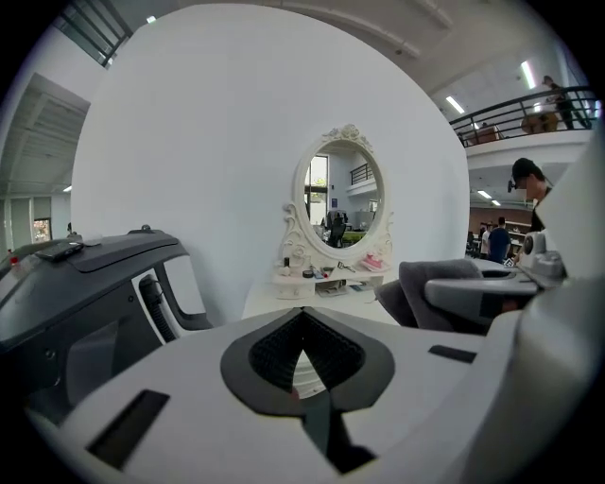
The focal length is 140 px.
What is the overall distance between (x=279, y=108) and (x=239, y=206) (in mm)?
536

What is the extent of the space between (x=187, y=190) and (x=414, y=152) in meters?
1.378

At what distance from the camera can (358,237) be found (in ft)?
2.570

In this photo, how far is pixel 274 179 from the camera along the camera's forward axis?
63.5cm

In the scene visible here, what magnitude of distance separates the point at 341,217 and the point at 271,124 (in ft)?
1.954

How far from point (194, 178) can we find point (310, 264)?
712 millimetres

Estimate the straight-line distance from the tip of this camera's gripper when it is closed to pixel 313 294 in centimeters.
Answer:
54.6

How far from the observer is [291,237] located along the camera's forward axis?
668 millimetres

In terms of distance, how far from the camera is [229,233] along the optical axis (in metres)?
0.640

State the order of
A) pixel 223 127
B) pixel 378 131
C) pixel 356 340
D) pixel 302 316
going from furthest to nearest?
pixel 378 131
pixel 223 127
pixel 302 316
pixel 356 340

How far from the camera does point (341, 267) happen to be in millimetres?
727

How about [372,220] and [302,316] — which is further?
[372,220]

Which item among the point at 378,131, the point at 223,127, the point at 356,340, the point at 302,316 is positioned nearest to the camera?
the point at 356,340

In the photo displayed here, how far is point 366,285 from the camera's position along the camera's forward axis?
715mm

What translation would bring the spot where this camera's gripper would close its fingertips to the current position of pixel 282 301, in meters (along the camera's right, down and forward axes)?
(-0.091, 0.205, 0.470)

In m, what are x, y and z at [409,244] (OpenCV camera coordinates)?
(0.738, 0.025, 0.840)

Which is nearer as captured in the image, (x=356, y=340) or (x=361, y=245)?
(x=356, y=340)

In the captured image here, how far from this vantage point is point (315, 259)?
710 millimetres

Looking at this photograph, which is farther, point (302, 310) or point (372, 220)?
point (372, 220)

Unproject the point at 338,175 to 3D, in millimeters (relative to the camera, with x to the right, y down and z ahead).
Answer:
(197, -346, 704)

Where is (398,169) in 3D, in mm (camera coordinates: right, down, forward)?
(591, -435, 723)

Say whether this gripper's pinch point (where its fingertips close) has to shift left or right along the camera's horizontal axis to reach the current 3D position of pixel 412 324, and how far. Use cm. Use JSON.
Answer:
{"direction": "right", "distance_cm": 12.8}

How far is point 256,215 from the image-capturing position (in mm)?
652

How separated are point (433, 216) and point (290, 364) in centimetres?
131.5

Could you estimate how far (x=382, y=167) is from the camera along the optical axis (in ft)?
2.259

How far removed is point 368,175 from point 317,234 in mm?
465

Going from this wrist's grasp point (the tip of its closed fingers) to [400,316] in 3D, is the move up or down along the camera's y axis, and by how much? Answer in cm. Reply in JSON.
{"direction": "down", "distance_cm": 4.2}
